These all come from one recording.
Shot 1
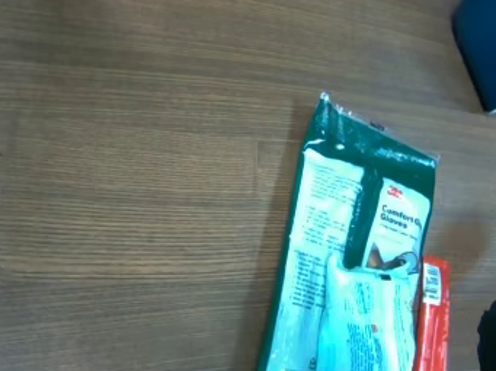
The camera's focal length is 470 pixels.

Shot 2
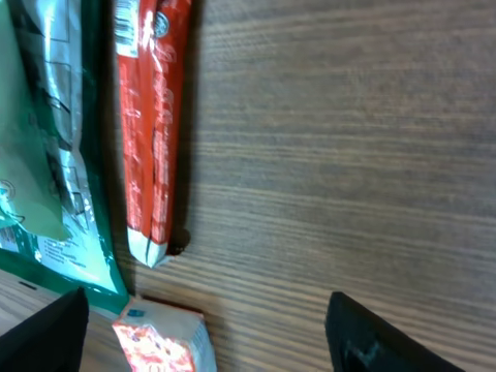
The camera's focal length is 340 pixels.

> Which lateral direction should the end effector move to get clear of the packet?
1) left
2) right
2
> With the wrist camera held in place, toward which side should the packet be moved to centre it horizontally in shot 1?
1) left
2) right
1
